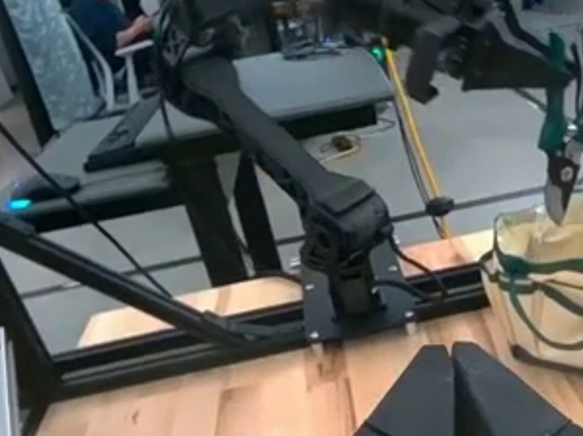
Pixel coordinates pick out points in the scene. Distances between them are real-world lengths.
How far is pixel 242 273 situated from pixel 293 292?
0.440m

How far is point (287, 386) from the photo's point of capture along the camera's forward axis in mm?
659

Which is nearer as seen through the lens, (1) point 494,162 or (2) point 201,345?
(2) point 201,345

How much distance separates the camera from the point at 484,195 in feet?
9.739

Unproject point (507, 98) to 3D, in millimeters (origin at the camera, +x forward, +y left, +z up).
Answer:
(4234, -1494, 829)

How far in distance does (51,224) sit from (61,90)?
4.119 meters

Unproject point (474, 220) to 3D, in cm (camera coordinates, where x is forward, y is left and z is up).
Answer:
(276.3, -82.8, -1.1)

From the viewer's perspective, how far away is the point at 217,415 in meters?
0.646

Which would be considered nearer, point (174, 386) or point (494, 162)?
point (174, 386)

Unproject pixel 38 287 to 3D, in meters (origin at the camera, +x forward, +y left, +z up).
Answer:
(3.129, 1.160, -0.329)

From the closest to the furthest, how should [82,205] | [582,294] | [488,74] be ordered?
[488,74]
[582,294]
[82,205]

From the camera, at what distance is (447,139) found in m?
3.795

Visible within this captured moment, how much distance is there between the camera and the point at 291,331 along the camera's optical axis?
0.716 metres

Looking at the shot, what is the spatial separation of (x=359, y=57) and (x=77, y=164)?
625mm

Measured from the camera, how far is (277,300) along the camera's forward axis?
818 mm

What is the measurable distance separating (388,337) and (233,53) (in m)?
0.362

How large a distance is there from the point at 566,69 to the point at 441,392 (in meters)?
0.442

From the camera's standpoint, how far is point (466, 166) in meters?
3.366

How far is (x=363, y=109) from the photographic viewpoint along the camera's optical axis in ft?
3.652

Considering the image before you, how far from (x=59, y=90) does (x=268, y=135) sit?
4.676 metres

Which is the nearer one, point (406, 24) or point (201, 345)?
point (406, 24)

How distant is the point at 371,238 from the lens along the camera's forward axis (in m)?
0.681

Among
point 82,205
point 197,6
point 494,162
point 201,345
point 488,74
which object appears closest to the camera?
point 488,74
